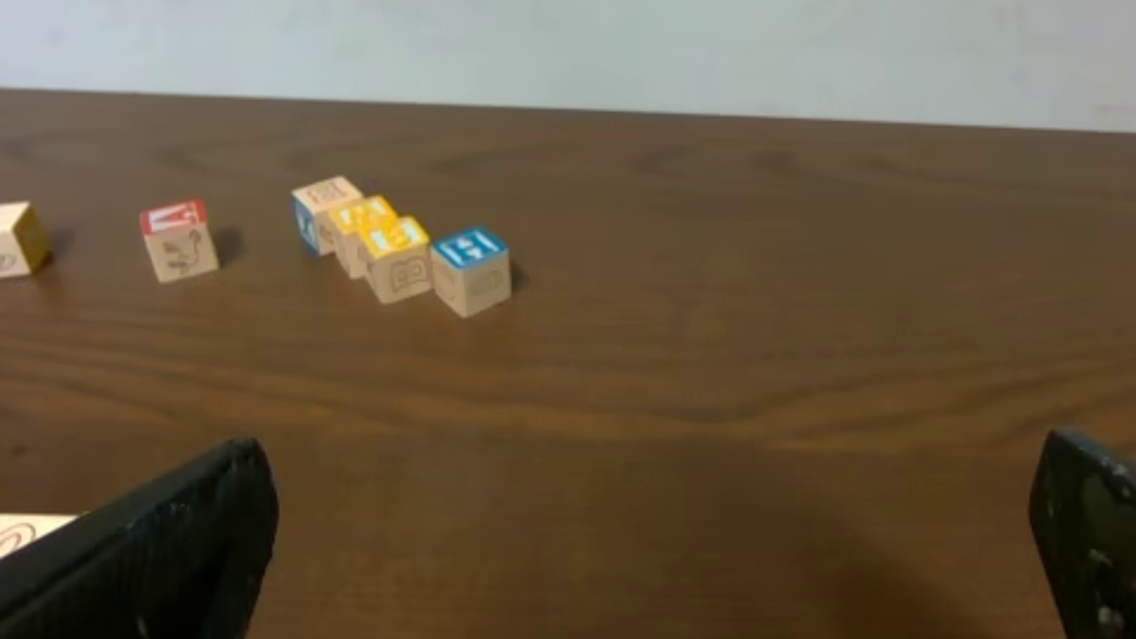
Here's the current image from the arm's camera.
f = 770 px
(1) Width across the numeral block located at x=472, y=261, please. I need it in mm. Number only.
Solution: 41
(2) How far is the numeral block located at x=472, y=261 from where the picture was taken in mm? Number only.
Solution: 374
